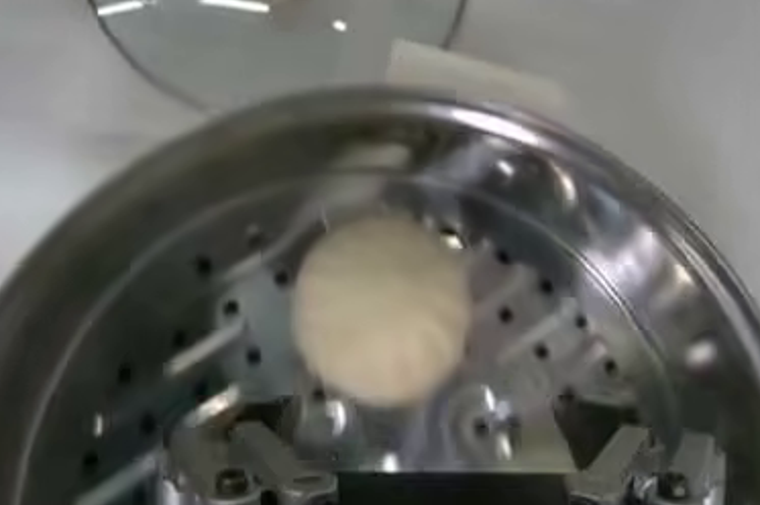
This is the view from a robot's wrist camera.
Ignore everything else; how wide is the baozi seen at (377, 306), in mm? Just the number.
74

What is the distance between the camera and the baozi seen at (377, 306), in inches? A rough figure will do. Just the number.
10

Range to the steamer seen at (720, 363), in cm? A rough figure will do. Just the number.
25

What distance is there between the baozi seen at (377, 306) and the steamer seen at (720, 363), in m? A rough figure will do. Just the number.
0.13

